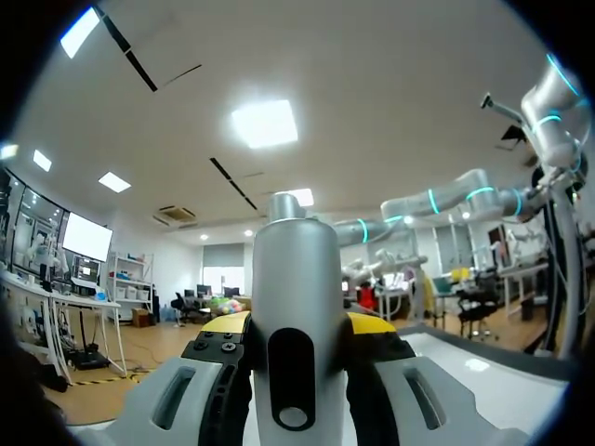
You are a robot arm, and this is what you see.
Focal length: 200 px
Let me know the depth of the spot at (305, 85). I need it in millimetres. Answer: Estimated at 1488 mm.
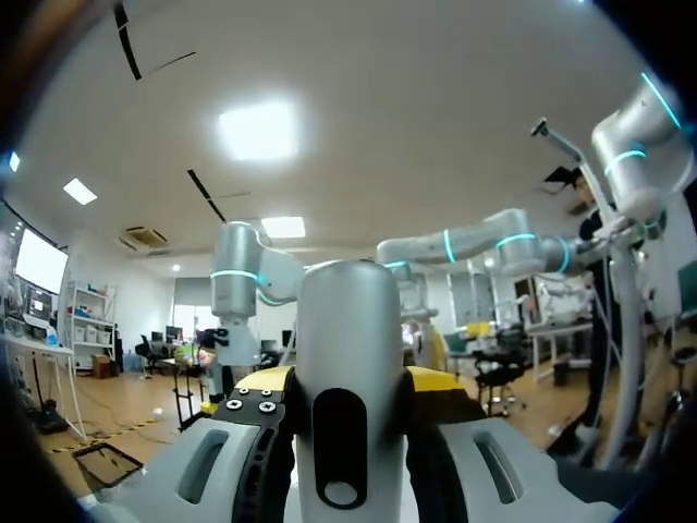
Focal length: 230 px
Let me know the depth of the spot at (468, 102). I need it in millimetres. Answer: Estimated at 1402 mm.
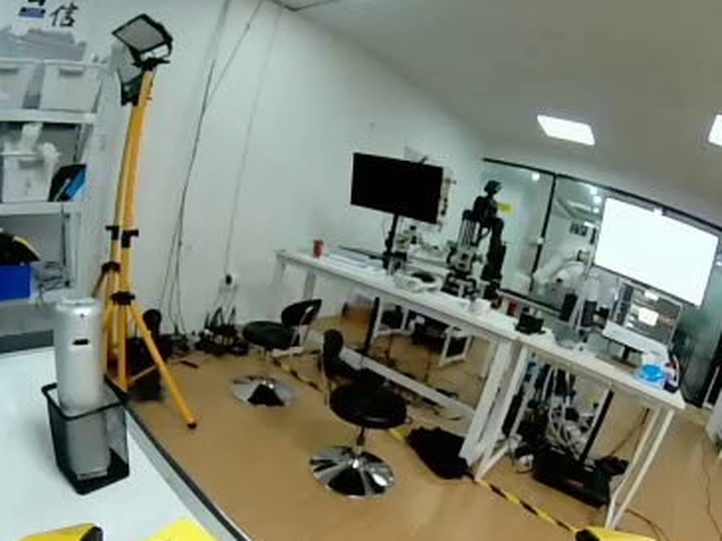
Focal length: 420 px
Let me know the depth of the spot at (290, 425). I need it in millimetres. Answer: Estimated at 1958 mm.
